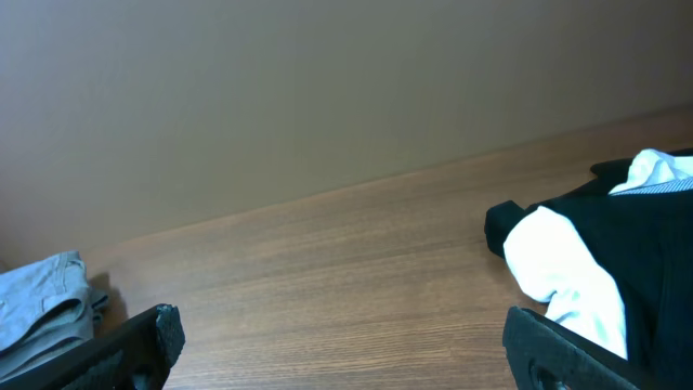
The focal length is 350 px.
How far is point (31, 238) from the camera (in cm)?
80.7
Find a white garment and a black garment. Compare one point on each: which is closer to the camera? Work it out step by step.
White garment: at (561, 277), depth ≈ 28.3 cm
Black garment: at (633, 228), depth ≈ 32.0 cm
Comparison: 28.3 < 32.0
Answer: white garment
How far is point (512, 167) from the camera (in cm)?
51.9
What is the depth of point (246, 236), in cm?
59.7
